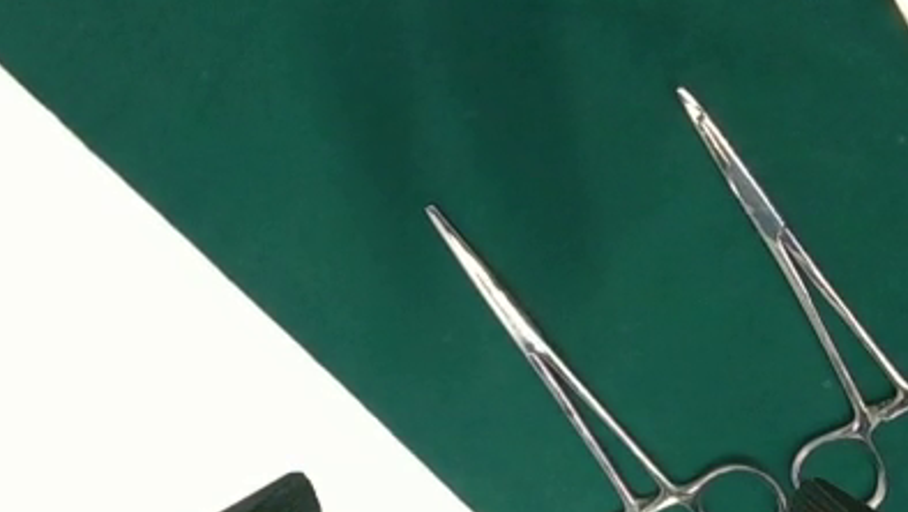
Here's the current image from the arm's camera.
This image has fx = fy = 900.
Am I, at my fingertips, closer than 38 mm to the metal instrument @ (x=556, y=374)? no
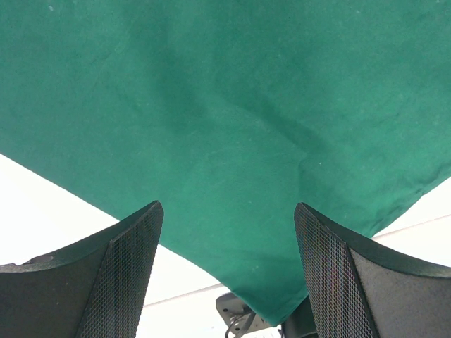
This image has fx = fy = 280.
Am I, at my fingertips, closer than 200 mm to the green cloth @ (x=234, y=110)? yes
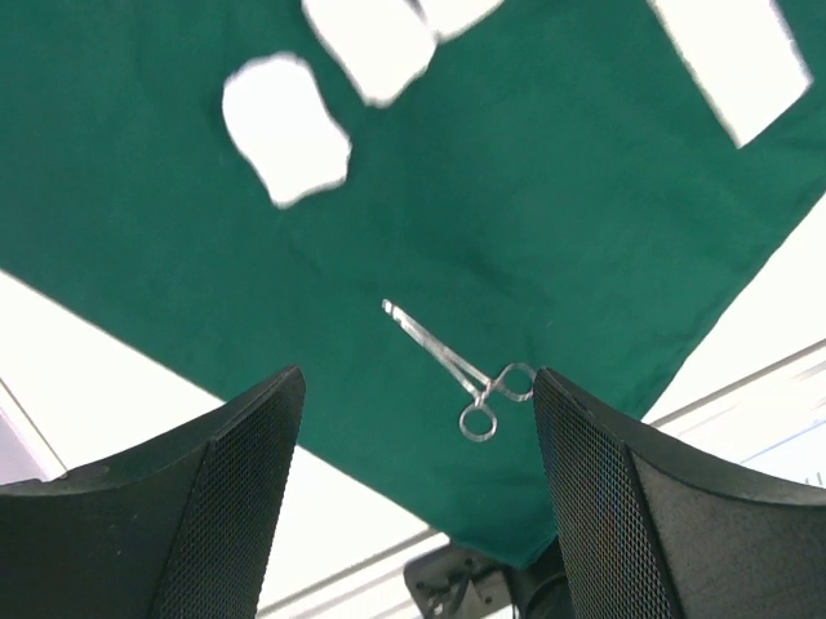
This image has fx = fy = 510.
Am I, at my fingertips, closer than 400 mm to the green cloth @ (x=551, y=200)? yes
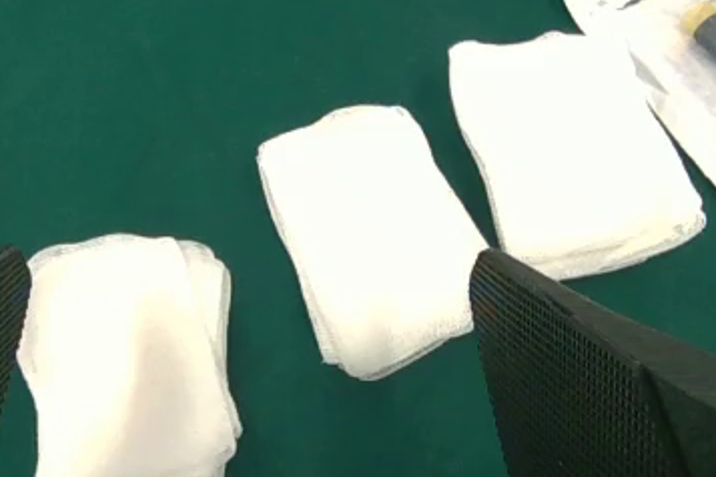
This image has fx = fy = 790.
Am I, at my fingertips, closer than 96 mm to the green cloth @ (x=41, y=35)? no
